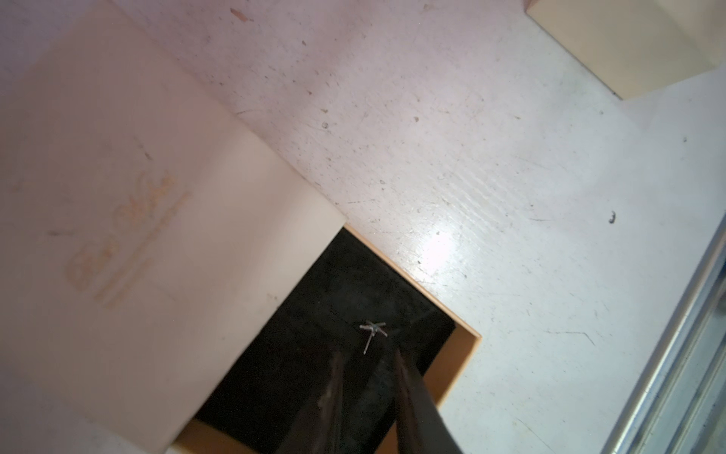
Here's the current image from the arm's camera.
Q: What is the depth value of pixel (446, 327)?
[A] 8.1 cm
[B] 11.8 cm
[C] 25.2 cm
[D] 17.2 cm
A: B
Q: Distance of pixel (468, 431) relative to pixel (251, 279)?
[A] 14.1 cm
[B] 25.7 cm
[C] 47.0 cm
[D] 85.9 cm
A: A
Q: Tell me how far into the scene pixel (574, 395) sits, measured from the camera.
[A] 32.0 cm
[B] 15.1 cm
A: B
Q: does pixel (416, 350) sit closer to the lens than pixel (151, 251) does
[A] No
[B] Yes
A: A
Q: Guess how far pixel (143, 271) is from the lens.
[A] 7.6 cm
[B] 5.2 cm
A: A
